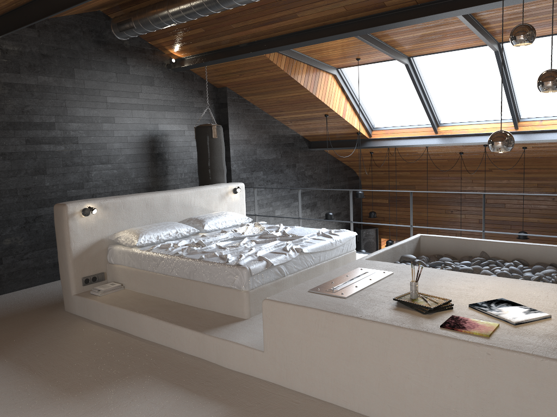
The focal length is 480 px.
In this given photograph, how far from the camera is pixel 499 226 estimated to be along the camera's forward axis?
10.2 metres

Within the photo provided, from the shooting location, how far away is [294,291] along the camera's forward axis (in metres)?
3.32

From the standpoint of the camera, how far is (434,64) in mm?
7539

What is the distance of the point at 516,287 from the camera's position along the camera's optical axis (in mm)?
3210

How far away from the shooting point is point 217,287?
4.05 metres

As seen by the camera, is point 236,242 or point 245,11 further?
point 245,11

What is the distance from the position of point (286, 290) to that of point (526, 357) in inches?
61.9

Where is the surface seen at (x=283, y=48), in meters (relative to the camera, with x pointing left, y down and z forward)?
(-0.06, -2.05, 6.19)

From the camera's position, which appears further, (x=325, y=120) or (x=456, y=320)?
(x=325, y=120)

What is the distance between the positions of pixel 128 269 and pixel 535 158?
24.5 feet

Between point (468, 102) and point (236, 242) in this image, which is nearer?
point (236, 242)

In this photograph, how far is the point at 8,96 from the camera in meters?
5.59

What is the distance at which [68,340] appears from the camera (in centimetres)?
415

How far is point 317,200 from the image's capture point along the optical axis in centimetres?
1053

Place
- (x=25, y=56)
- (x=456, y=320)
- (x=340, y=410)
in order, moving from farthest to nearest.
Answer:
(x=25, y=56) > (x=340, y=410) > (x=456, y=320)

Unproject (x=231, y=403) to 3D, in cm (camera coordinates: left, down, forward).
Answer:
(29, 122, 301)

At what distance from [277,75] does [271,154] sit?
209 cm

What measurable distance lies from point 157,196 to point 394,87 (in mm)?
4779

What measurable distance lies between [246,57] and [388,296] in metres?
4.55

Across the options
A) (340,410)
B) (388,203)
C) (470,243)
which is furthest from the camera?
(388,203)

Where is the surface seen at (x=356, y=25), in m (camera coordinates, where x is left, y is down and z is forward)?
(-0.90, -2.10, 5.56)

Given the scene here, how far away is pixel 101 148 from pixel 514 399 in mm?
5827

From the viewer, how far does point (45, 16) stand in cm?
437
